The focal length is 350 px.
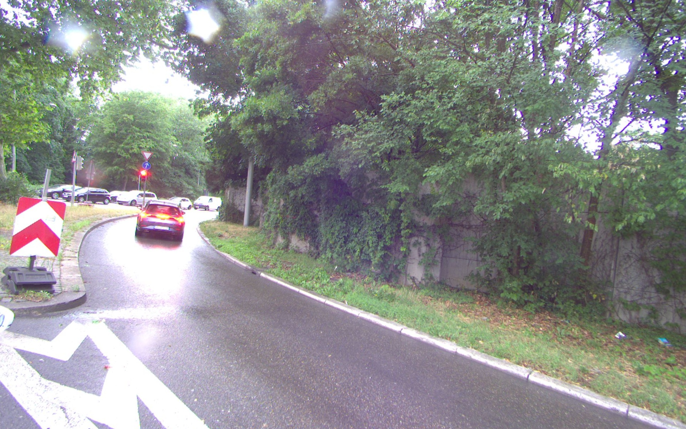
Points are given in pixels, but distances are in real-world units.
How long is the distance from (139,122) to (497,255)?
59.9 meters

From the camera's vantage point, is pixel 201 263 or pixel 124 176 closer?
pixel 201 263

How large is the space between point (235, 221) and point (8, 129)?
12.4 metres

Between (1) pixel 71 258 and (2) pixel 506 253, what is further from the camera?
(1) pixel 71 258

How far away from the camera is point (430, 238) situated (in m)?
9.14

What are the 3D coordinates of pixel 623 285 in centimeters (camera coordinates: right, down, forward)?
(582, 122, 736)

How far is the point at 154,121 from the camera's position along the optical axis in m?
55.5

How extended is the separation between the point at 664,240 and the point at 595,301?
1.74 meters

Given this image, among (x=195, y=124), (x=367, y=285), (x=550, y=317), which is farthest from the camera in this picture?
(x=195, y=124)

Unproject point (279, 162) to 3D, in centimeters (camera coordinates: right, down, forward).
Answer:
(-196, -178, 1060)

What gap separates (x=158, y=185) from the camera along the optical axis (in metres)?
64.2

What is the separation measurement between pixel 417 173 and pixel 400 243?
227 cm

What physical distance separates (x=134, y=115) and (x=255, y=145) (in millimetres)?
53097

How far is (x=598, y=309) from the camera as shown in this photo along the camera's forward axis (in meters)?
7.28

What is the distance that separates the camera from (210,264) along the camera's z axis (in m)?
10.4

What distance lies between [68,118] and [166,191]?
1679cm

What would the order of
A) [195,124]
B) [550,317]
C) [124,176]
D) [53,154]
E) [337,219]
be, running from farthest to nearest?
[195,124]
[124,176]
[53,154]
[337,219]
[550,317]

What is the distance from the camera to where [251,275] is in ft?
32.0

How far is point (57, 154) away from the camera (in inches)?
1910

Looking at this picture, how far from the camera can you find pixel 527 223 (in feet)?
21.9

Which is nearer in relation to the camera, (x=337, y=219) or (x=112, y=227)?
(x=337, y=219)

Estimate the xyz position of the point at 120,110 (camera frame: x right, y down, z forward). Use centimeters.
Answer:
(-3399, -1653, 5339)

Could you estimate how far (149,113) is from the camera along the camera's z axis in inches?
2126
